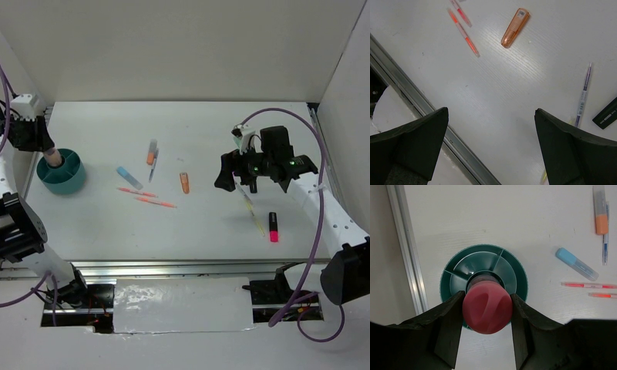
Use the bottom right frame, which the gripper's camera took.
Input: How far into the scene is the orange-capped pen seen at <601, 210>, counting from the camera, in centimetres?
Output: 35.6cm
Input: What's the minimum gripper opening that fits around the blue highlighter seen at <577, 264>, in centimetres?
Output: 2.4cm
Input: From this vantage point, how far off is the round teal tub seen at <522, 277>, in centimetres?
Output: 26.1cm
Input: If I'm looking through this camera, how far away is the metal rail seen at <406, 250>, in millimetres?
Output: 349mm
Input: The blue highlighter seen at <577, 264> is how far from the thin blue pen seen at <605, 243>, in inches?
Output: 3.9in
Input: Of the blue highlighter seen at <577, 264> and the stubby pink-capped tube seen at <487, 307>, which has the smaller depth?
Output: the stubby pink-capped tube
